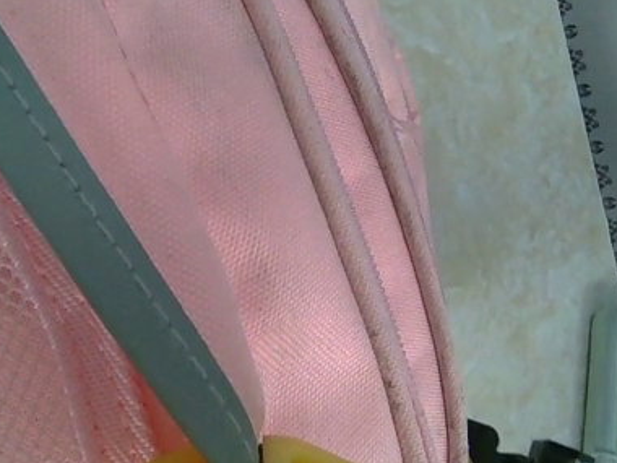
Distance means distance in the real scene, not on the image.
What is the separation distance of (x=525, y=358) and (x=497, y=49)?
0.245m

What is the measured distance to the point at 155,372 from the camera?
7.1 cm

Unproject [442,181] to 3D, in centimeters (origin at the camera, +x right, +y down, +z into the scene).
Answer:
(9.5, -3.6, 47.1)

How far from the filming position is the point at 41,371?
0.333 ft

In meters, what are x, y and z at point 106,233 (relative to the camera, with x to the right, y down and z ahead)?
(-0.023, 0.000, 0.071)

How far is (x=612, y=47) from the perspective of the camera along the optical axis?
2.066ft

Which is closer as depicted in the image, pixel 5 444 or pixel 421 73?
pixel 5 444

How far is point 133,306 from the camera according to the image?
7.1cm

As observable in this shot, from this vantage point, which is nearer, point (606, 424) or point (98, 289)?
point (98, 289)

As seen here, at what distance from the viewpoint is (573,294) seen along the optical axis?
573 mm

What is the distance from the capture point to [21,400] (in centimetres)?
10.2

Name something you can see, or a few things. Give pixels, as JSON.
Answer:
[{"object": "bag", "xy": [276, 166]}]

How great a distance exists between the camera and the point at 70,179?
7.0 centimetres

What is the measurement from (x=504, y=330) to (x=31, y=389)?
0.455 m

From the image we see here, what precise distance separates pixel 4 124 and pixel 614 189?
2.284 feet

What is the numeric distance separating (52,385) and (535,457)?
0.656 ft

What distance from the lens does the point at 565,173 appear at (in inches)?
22.56

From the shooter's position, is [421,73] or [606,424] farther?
[606,424]
